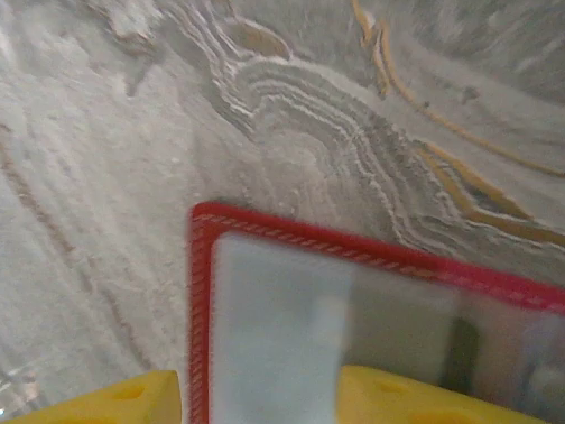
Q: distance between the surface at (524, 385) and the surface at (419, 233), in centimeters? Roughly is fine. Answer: around 3 centimeters
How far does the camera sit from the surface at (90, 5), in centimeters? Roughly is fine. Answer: around 11 centimeters
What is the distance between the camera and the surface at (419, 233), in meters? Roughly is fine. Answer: around 0.08 meters
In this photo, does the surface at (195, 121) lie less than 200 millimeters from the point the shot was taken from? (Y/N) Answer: Y
